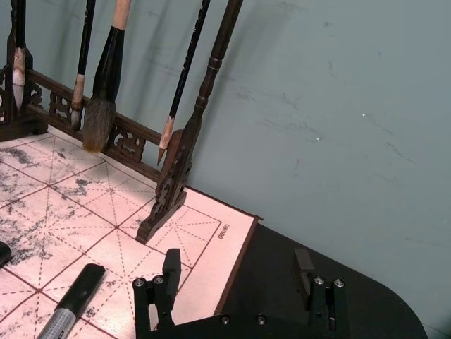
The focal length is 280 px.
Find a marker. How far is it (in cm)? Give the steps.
Position in the image: (71, 306)
Opposite edges: (62, 297), (83, 311)
Span in the image = sqrt((83 - 62)**2 + (311 - 297)**2) = 25 px
Physical span ~ 2.0 cm
Distance = focal length * physical span / span in the image = 280 * 2.0 / 25 = 22.4 cm
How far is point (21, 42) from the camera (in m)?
0.322
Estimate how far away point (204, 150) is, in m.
0.426
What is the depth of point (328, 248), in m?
0.423
